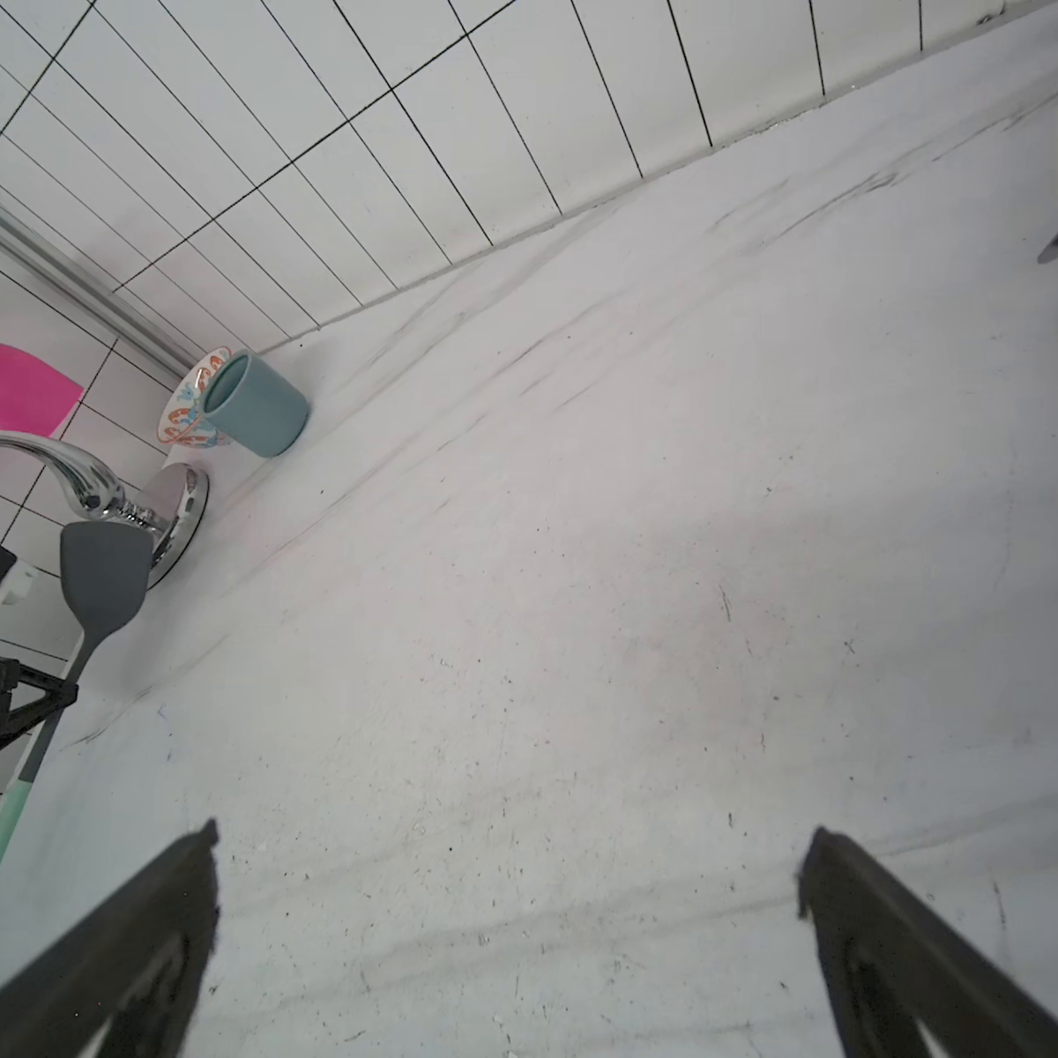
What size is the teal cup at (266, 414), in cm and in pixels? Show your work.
Physical span ≈ 9.9 cm
Opposite edges: (215, 376), (296, 437)
Span in the image = √((296 − 215)² + (437 − 376)²) = 101 px
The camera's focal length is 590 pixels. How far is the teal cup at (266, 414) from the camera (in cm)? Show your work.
Distance from the camera = focal length × physical span ÷ span in the image = 590 × 9.9 ÷ 101 = 57.8 cm
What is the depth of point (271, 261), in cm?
65.7
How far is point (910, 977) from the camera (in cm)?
7.1
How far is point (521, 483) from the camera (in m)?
0.386
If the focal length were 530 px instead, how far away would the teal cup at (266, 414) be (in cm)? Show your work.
Distance from the camera = focal length × physical span ÷ span in the image = 530 × 9.9 ÷ 101 = 52.0 cm
